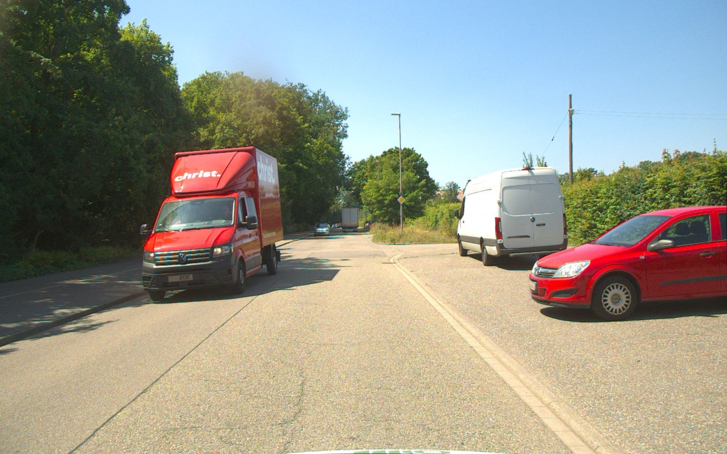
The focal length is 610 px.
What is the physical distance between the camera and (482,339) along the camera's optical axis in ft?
25.8

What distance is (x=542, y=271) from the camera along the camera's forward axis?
9.20m

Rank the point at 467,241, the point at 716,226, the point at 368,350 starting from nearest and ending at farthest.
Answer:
1. the point at 368,350
2. the point at 716,226
3. the point at 467,241

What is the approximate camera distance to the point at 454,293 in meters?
12.3

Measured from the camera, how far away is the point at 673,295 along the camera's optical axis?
859cm

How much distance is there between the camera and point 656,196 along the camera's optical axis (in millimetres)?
16714

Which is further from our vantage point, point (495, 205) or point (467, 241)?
point (467, 241)

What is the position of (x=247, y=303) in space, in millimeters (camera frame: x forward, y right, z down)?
(11536, -2292, 1437)

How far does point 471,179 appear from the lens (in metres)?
20.8

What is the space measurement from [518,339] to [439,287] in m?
5.74

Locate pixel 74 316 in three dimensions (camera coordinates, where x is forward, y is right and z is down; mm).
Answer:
(10954, -5282, 1598)

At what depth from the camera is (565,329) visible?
8.06m

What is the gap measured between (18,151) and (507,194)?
16.1m

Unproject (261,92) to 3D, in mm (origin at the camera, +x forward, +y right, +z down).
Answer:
(76671, -13582, -15604)

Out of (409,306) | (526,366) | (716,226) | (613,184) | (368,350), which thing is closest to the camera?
(526,366)

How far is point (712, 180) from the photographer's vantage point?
1426 cm

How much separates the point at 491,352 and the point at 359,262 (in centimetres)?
1481

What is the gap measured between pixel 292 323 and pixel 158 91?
2458cm

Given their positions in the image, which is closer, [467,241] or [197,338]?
[197,338]

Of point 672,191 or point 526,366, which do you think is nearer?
point 526,366

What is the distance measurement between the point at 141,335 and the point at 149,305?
4009 mm

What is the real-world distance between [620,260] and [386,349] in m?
3.70

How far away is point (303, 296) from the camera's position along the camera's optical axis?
12158 millimetres
